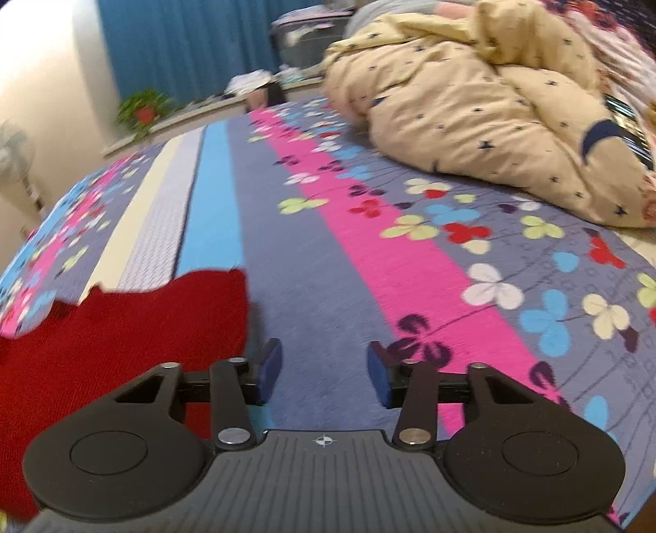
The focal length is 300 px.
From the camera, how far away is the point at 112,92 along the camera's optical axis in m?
1.70

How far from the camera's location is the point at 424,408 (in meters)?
0.07

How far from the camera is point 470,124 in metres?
0.43

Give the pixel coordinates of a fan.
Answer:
(14, 156)

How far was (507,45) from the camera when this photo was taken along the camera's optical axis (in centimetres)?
38.2

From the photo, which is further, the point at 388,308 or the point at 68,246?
the point at 68,246

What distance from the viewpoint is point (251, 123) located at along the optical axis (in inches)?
45.80

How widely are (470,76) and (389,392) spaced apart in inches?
21.90

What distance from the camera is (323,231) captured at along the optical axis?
1.421 ft

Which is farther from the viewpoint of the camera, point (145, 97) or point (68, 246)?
point (145, 97)

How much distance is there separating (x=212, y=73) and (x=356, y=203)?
2.38 m

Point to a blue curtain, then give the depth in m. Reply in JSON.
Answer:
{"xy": [185, 45], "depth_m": 1.790}

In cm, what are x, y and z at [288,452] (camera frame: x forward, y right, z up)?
(5.3, -0.7, -3.5)

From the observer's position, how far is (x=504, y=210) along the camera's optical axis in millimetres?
412

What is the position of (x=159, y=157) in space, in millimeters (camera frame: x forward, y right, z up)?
(1048, -663, 471)

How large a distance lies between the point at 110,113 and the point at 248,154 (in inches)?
72.71

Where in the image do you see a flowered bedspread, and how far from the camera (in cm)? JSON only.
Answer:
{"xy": [390, 263], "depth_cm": 35.7}

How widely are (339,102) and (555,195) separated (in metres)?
0.51

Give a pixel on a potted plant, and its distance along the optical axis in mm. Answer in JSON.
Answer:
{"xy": [142, 109], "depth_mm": 1658}

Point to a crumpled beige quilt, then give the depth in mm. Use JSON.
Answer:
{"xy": [484, 107], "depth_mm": 412}

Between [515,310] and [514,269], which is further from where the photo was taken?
[514,269]

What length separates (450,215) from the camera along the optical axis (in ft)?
1.39
